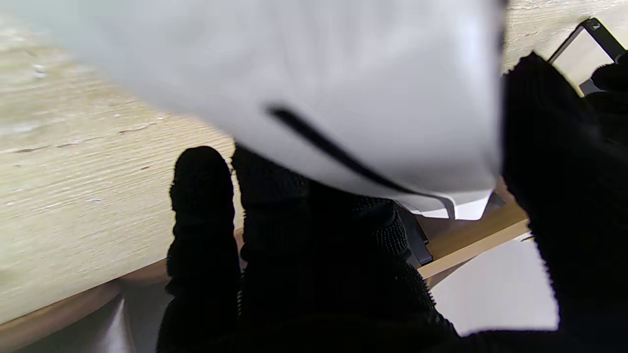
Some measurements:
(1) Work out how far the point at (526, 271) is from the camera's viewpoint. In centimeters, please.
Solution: 46.1
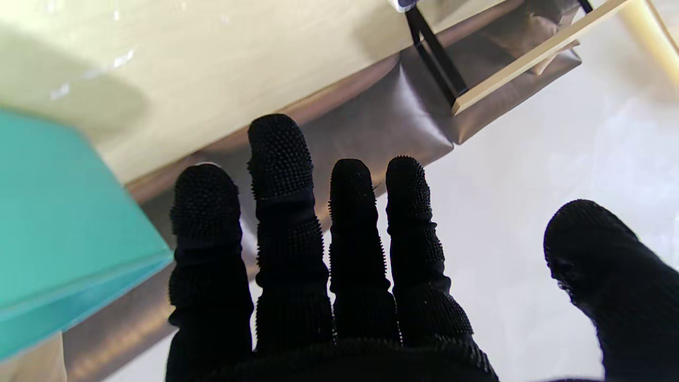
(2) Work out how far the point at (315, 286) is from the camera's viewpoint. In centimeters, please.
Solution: 8.5
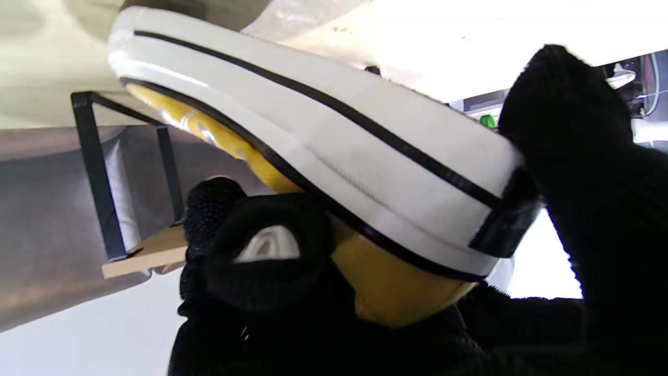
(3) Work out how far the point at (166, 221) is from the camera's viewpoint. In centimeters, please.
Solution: 43.4
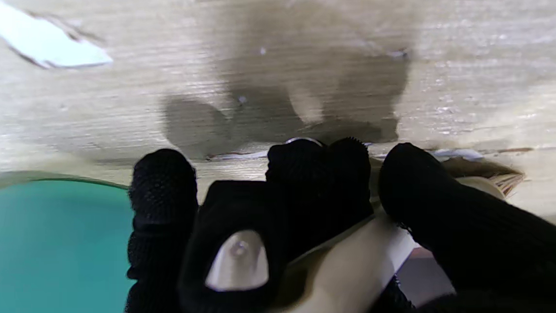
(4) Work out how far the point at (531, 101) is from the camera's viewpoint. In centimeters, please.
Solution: 8.1
